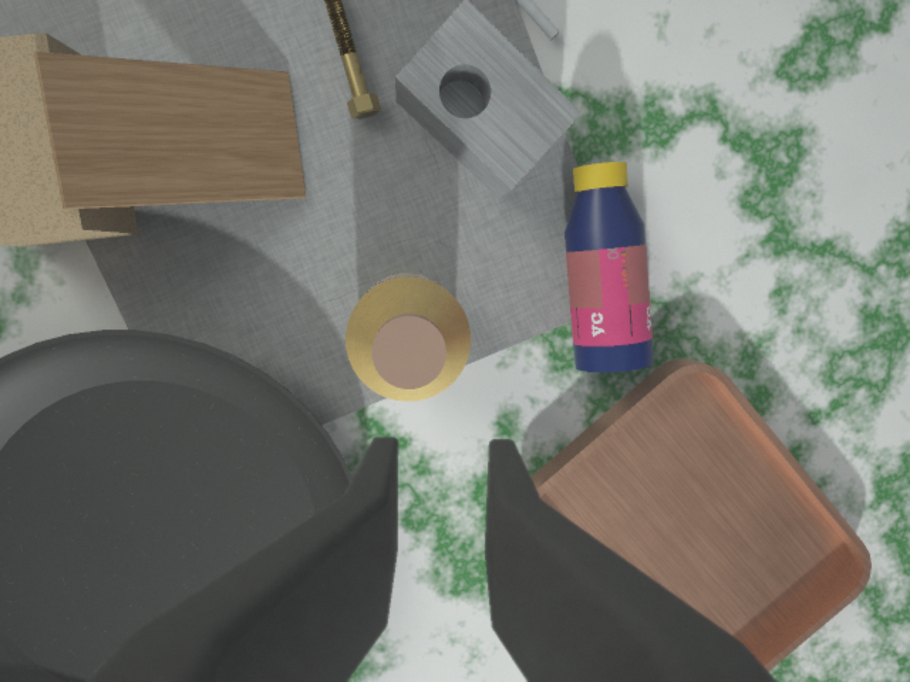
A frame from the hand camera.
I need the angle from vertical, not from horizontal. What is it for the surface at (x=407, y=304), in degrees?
around 30°
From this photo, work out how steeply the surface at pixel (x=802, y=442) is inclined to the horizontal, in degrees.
around 0°
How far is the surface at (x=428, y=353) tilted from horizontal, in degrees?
around 0°
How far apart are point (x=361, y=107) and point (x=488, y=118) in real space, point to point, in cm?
around 7.9 centimeters
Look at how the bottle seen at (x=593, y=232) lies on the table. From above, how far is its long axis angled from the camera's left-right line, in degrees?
around 84°
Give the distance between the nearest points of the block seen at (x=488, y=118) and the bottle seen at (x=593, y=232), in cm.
around 1.9 centimeters
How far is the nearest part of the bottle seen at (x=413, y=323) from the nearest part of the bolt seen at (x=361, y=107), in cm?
around 9.1 centimeters
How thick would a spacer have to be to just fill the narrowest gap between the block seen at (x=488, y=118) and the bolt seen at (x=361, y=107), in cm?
around 1.0 centimeters
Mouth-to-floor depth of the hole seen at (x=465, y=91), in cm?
around 3.2 centimeters
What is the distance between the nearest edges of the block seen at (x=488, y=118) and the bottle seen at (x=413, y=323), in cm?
around 6.2 centimeters
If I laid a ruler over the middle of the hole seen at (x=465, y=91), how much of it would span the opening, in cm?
around 2.6 centimeters
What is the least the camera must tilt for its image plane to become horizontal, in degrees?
around 8°
